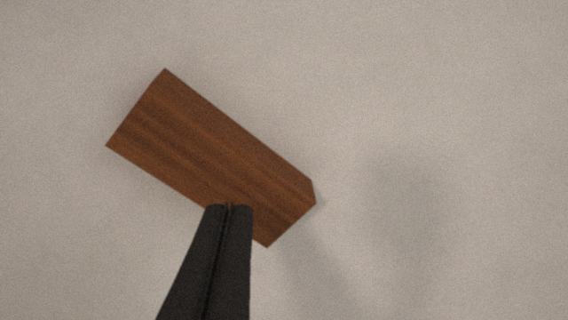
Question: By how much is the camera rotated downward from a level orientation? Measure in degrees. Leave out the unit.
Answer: 61

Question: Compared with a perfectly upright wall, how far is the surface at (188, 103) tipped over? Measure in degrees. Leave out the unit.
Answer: 1

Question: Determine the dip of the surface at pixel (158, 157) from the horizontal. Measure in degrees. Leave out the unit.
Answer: 0

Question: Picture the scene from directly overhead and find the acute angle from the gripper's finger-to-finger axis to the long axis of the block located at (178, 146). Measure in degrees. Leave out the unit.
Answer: 41

